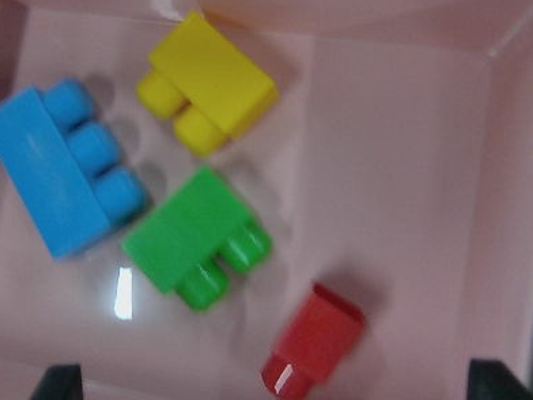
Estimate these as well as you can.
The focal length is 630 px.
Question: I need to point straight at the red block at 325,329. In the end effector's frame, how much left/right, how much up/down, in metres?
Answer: 0.039 metres to the right, 0.051 metres down

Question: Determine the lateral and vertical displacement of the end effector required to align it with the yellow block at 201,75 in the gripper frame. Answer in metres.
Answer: 0.024 metres to the left, 0.077 metres up

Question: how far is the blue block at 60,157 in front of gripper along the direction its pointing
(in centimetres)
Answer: 18.7 centimetres

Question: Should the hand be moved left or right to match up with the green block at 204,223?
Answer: left

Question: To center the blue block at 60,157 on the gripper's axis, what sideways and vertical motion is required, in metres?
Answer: 0.101 metres to the left, 0.033 metres up

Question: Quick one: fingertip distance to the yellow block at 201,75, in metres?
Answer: 0.200 metres

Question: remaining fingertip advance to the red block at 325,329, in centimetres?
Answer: 15.5 centimetres

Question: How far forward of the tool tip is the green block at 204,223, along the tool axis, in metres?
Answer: 0.167 metres

